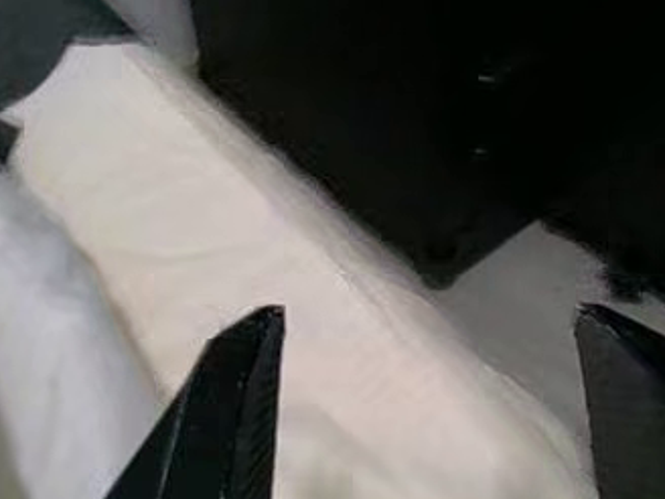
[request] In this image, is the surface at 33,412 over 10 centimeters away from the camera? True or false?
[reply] true
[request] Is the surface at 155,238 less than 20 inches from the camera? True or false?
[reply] true
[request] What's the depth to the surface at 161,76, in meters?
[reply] 0.321 meters
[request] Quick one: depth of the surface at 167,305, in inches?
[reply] 9.1 inches
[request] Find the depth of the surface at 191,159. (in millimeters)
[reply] 279 millimeters
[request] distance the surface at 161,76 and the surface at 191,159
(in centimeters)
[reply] 6.0 centimeters
